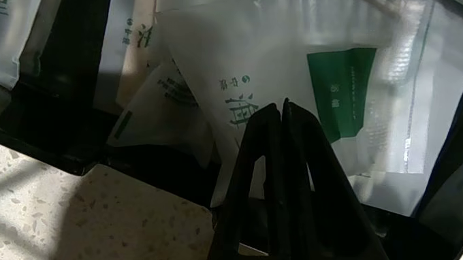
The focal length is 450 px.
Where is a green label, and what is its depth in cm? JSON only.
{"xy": [339, 91], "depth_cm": 14.5}
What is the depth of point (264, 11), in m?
0.130
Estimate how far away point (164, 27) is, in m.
0.135
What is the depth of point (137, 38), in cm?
15.6
